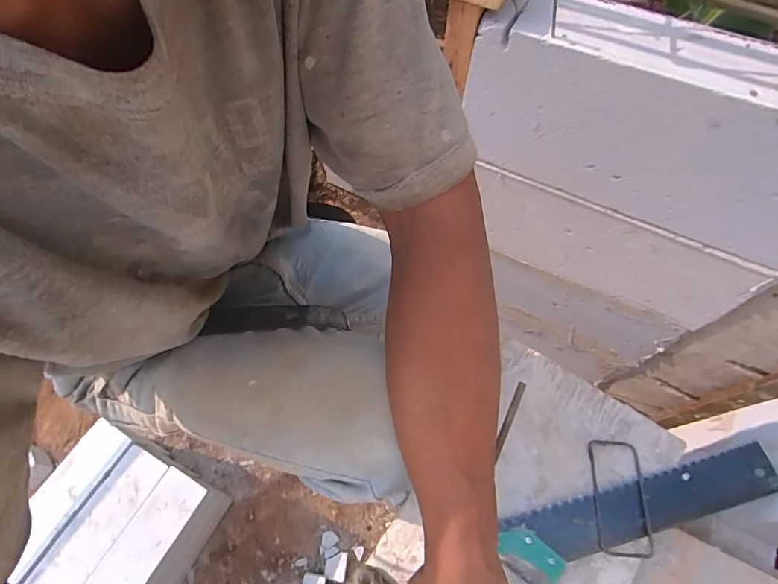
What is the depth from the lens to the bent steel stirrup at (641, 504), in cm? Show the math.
Edge pixels: (613, 440), (627, 558)
Real span across the view ≈ 16.9 cm
Span in pixels = √((627 − 613)² + (558 − 440)²) = 119 px
Focal length ≈ 430 px
Depth = focal length × real span ÷ span in pixels = 430 × 16.9 ÷ 119 = 61.1 cm
